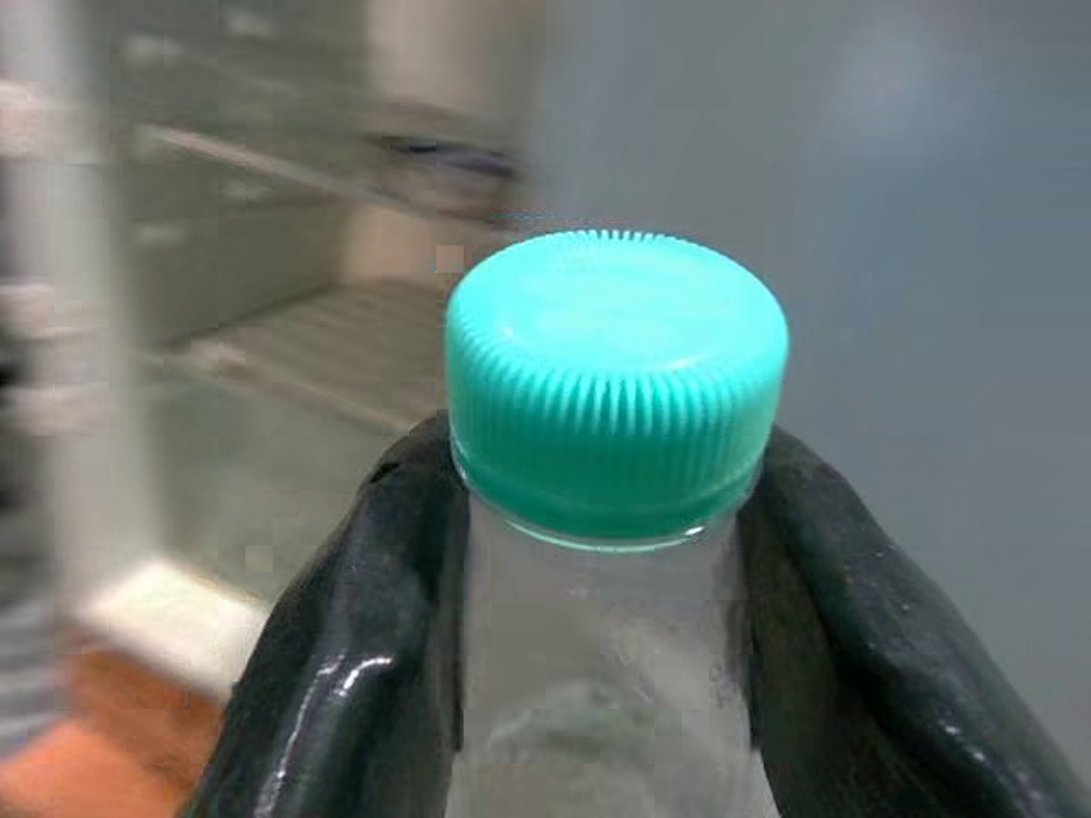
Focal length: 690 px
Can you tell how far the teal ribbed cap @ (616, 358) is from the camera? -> 6.0 cm
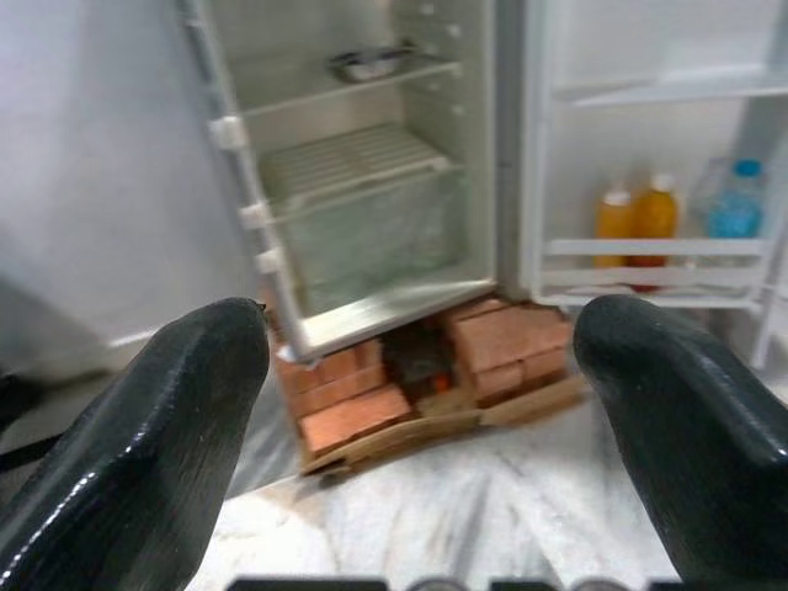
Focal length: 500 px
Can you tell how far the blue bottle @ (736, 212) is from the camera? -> 78.0 cm
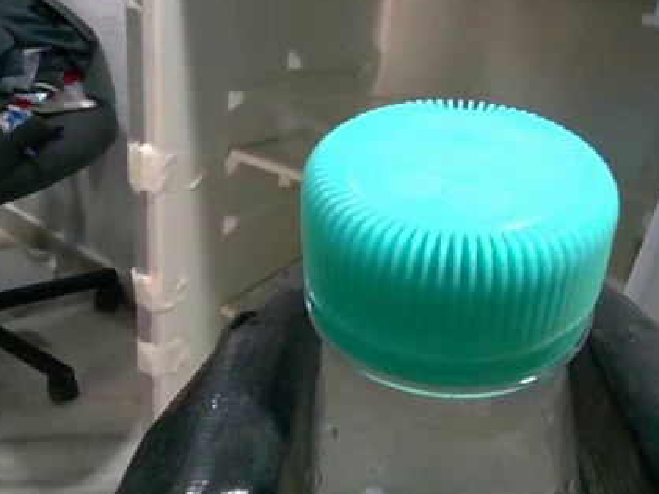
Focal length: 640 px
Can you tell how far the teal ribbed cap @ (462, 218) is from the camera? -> 6.0 cm
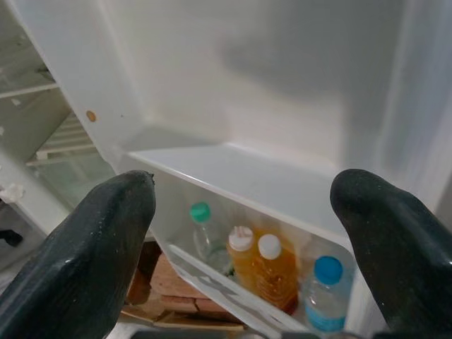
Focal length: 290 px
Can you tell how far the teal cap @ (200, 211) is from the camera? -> 42.9 cm
